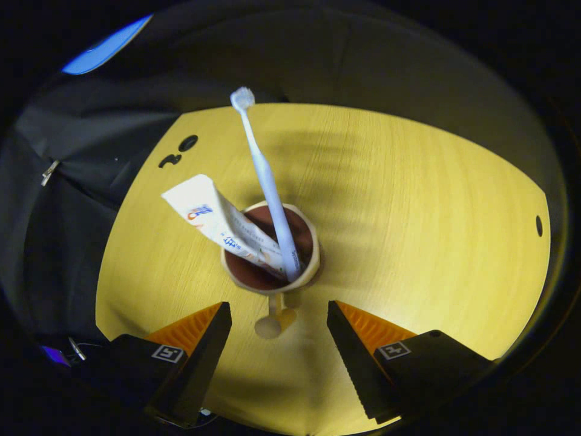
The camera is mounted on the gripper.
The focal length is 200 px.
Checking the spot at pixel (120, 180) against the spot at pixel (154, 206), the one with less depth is the spot at pixel (154, 206).
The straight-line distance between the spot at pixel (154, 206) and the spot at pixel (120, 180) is 0.435 m.
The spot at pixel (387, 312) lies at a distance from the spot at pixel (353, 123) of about 0.339 m.
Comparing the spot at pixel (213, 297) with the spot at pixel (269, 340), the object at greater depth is the spot at pixel (213, 297).
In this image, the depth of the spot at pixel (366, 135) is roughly 0.284 m.
